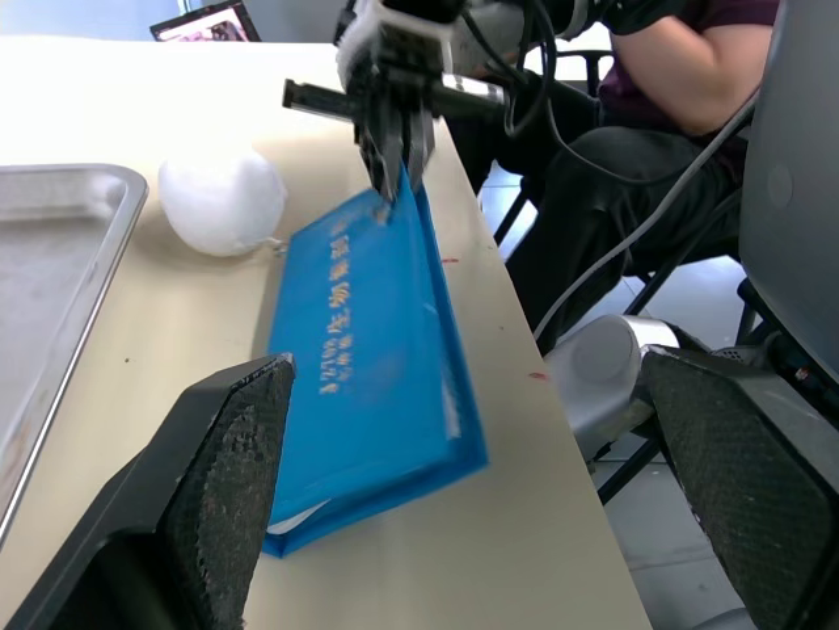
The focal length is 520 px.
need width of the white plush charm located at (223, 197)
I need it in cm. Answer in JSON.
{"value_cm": 6.5}
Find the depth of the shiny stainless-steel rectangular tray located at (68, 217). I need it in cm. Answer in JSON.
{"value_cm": 31.3}
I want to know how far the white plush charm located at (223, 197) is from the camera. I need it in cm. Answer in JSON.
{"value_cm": 27.5}
